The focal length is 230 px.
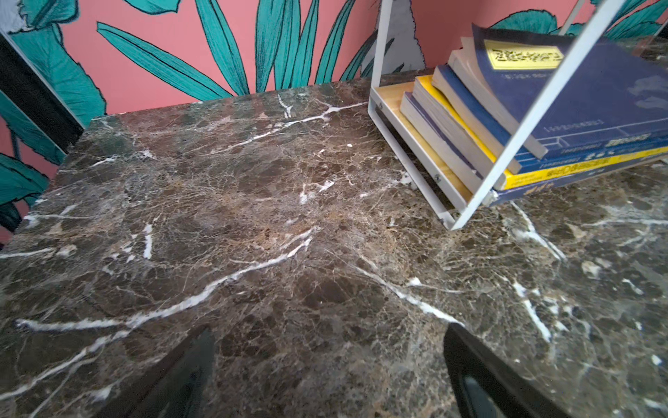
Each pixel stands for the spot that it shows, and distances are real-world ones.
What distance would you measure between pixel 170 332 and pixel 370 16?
1.491 ft

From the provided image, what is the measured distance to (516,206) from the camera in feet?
0.76

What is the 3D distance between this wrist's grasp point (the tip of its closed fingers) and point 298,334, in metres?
0.08

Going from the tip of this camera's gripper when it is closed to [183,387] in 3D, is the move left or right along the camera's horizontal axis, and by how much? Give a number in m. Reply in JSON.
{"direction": "left", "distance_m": 0.047}

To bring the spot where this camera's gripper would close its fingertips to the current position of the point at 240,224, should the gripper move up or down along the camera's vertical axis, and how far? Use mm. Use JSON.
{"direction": "up", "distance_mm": 30}

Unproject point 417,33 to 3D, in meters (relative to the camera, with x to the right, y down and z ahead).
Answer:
(0.158, -0.274, 0.408)

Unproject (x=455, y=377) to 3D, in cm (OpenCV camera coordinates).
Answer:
(4.8, 6.2, 8.8)

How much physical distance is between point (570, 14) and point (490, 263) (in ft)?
1.22

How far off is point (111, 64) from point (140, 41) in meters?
0.05

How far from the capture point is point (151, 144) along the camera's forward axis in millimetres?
310

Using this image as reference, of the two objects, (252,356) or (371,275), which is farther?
(371,275)

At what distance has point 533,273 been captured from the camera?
0.620ft

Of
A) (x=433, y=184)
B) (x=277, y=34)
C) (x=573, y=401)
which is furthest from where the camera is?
(x=277, y=34)

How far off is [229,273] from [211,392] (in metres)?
0.07

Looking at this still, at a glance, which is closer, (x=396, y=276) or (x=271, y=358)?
(x=271, y=358)

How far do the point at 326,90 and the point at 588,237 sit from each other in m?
0.36

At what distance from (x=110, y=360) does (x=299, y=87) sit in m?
0.38

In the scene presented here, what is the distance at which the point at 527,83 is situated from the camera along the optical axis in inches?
7.84

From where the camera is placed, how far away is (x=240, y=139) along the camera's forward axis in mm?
312

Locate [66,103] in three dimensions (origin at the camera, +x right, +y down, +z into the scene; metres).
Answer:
(-0.383, -0.135, 0.344)

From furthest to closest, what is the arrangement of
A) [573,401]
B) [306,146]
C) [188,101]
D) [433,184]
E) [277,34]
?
[188,101]
[277,34]
[306,146]
[433,184]
[573,401]

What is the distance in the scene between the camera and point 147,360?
6.22 inches

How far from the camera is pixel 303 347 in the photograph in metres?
0.16

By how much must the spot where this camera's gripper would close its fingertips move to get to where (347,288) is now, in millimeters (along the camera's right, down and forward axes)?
(17, 13, 91)

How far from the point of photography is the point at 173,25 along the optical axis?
31.7 cm

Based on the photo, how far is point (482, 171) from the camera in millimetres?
185

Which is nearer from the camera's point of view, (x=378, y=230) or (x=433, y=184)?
(x=378, y=230)
